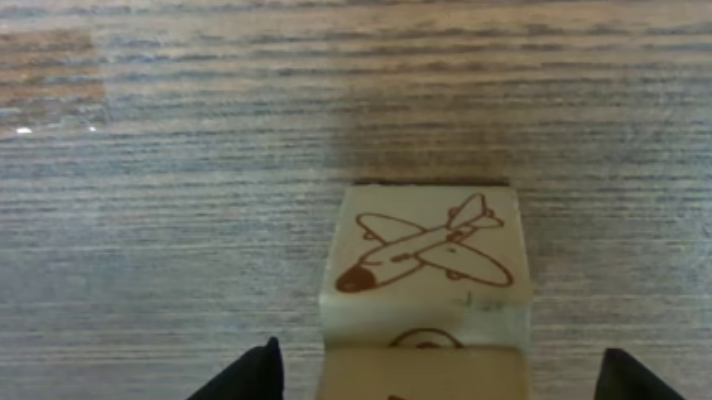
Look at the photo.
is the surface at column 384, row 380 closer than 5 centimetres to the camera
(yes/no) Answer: no
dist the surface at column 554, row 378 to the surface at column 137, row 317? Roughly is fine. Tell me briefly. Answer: Just about 9 centimetres.
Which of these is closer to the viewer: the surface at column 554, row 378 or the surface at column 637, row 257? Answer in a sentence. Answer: The surface at column 637, row 257 is closer.
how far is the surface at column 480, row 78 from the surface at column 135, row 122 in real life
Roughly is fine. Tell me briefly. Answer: Close to 6 centimetres.
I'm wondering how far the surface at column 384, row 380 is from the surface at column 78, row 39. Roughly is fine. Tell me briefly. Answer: Around 7 centimetres, point to point.
